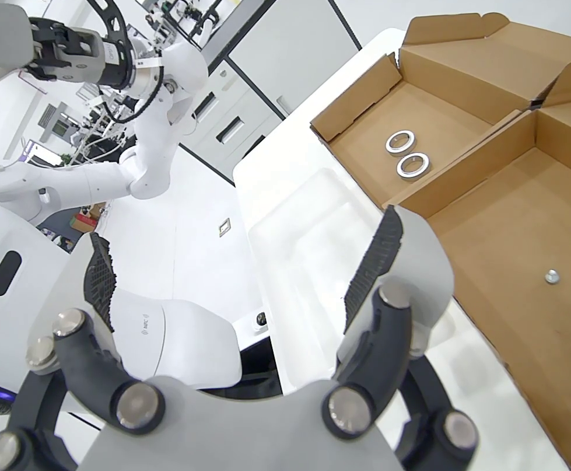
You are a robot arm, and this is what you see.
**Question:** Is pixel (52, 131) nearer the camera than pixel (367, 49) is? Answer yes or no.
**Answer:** No.

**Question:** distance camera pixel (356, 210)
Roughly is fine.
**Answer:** Approx. 53 cm.

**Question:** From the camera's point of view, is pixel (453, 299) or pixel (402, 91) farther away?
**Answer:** Pixel (402, 91).

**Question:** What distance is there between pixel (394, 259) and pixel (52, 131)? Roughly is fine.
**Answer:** Approx. 666 cm.

